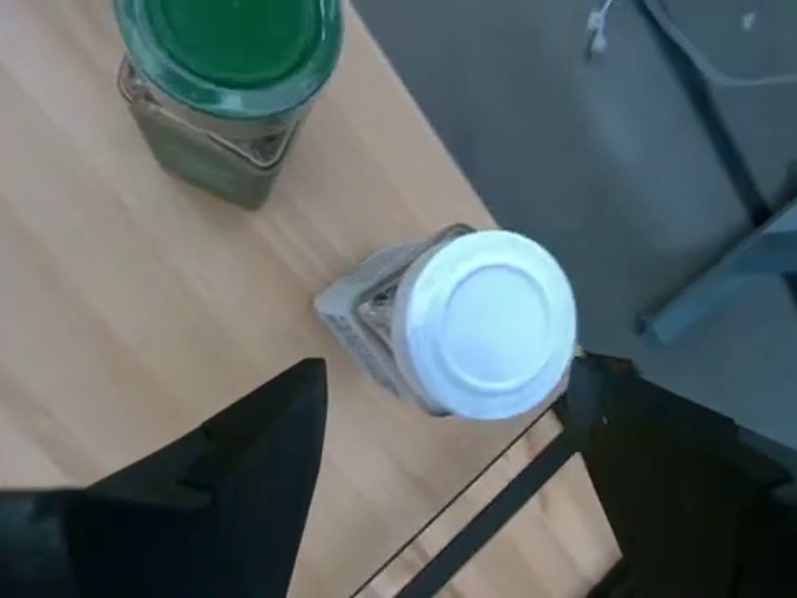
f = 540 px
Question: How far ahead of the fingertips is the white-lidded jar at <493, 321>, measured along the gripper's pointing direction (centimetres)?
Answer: 2.0 centimetres

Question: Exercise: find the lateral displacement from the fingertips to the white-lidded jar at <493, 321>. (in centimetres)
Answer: 1.1 centimetres right

